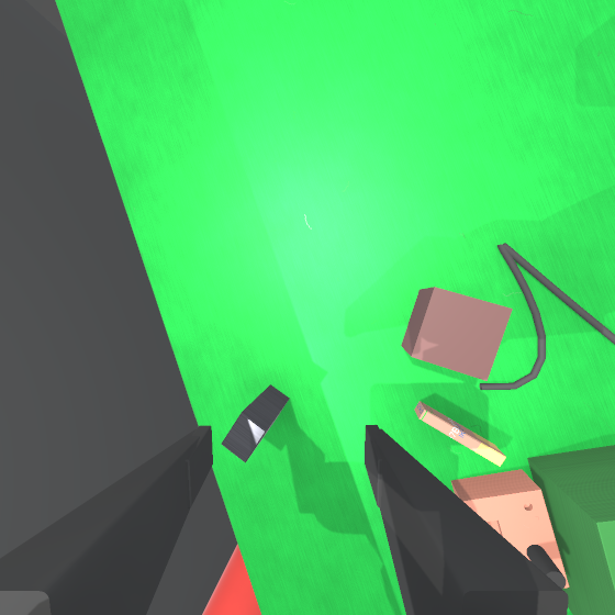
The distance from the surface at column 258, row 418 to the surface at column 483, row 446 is 16.2 cm.
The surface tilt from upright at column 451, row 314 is 90°.
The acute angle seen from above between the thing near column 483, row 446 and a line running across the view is 29°.
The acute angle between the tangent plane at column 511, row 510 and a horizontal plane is 0°.
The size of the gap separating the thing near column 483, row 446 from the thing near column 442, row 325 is 3.8 cm.
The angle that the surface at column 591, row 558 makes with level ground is 90°.
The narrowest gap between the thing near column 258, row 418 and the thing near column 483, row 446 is 10.4 cm.
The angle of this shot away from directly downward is 10°.
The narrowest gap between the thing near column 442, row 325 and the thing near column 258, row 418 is 10.5 cm.
